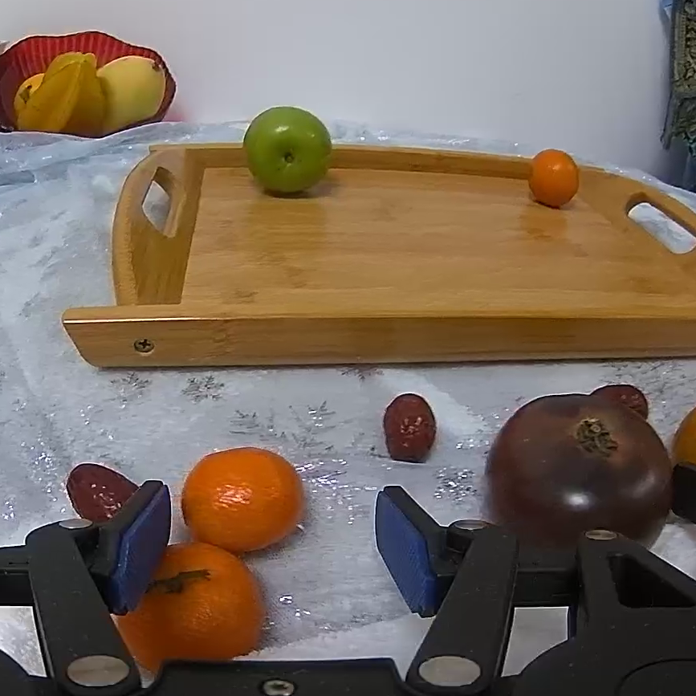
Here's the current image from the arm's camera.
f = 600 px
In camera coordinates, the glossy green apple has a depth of 36.0 centimeters.
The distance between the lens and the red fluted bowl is 59.3 centimeters.
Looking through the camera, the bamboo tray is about 32.0 centimeters away.
